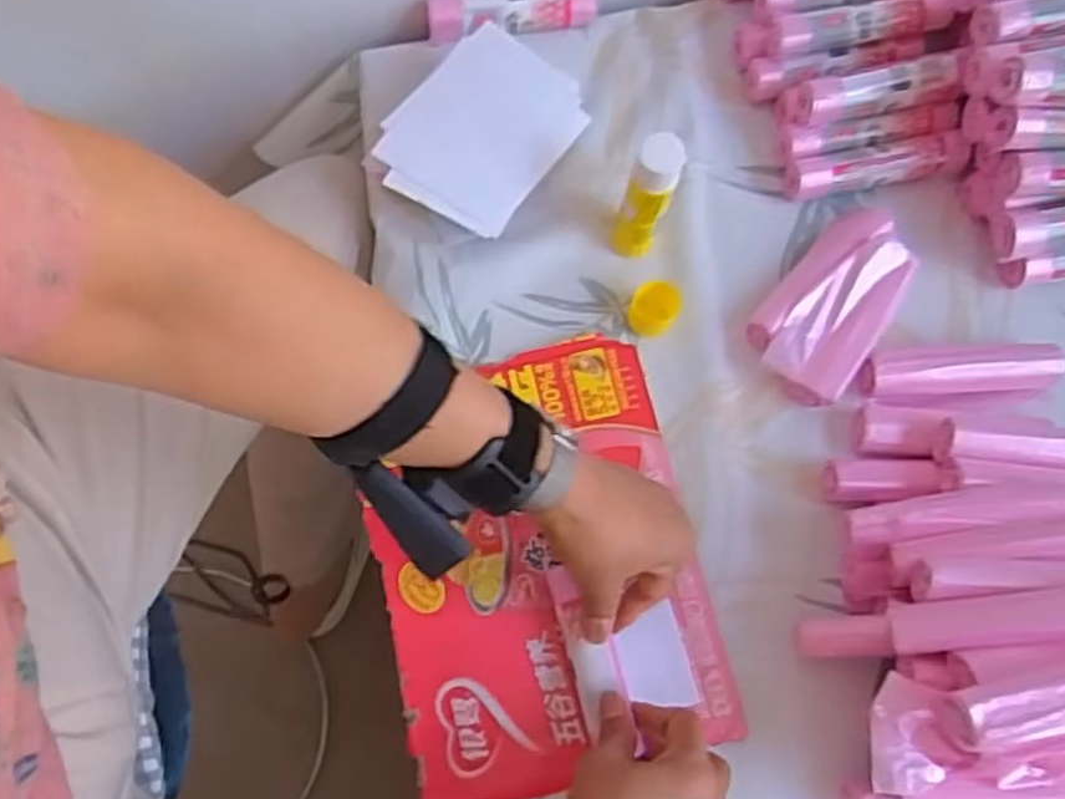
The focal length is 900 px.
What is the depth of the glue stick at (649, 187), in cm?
58.1
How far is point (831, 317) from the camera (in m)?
0.582
